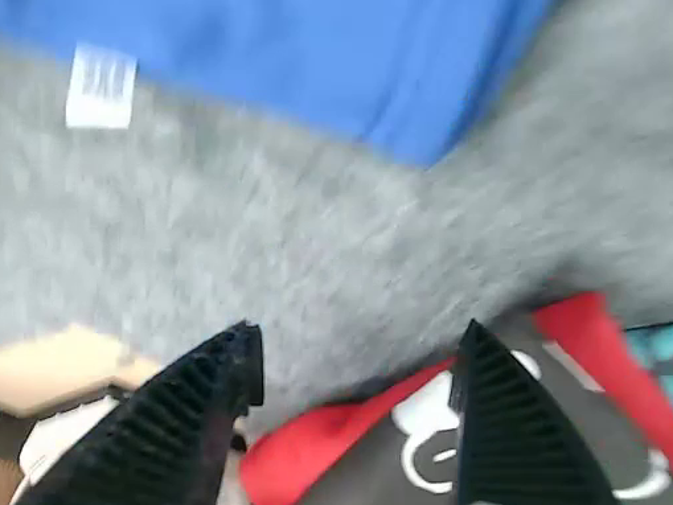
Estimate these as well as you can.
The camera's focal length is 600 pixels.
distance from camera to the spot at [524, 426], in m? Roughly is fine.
0.10

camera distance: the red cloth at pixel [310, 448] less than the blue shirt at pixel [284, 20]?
No

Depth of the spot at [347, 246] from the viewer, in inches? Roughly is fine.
8

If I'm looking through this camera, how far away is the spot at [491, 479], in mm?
90

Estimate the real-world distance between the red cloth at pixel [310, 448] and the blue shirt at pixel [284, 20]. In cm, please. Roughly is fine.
14

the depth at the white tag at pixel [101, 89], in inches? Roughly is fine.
7

